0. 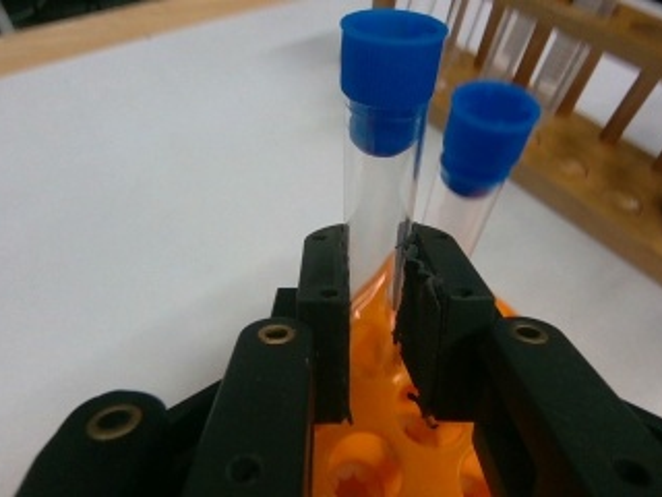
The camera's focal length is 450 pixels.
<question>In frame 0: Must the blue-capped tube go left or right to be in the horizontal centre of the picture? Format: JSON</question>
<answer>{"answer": "left"}</answer>
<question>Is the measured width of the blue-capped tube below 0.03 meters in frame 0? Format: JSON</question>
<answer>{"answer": true}</answer>
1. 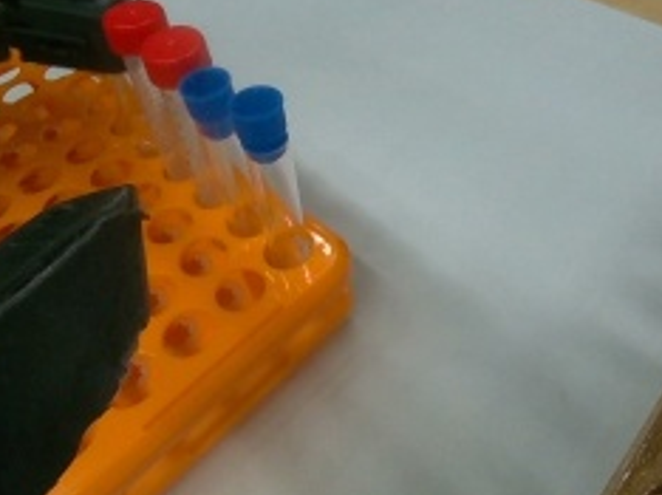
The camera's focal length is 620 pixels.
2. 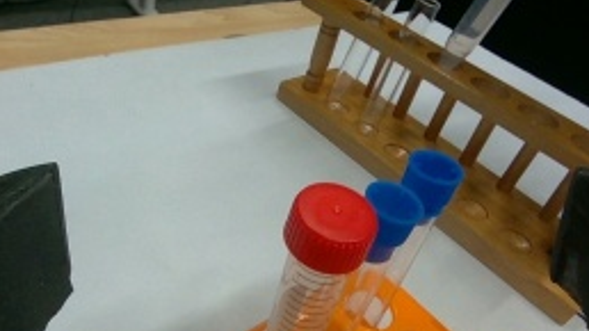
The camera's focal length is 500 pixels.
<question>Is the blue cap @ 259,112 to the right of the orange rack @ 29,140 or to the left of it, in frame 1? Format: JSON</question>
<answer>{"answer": "right"}</answer>
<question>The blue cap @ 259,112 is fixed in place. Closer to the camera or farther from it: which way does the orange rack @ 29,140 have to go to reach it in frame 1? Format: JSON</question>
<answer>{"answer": "closer"}</answer>
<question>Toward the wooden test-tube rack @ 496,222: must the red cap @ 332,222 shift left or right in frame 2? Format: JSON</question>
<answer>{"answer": "right"}</answer>
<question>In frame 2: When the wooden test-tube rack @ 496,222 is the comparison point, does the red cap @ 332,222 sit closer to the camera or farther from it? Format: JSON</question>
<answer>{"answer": "closer"}</answer>
